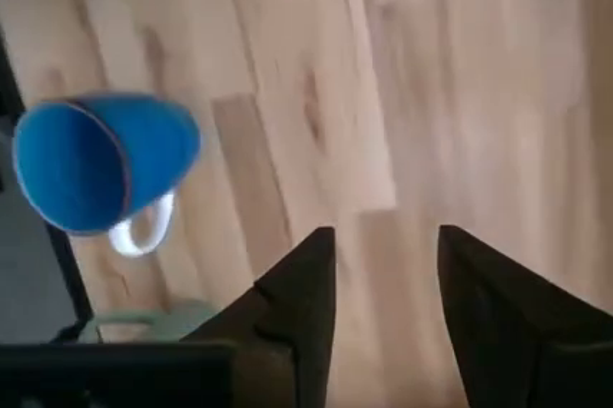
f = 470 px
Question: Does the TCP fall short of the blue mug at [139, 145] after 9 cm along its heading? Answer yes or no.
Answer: Yes

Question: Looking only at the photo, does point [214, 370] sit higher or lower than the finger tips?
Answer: Lower

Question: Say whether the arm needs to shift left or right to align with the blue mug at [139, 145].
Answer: Left

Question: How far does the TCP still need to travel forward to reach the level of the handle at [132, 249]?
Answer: 0.189 m

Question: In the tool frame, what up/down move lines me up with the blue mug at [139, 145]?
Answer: 0.032 m down

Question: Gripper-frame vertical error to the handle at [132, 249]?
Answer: 0.113 m down

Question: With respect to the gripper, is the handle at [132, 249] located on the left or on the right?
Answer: Left

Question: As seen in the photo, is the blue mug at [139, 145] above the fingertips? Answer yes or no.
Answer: Yes

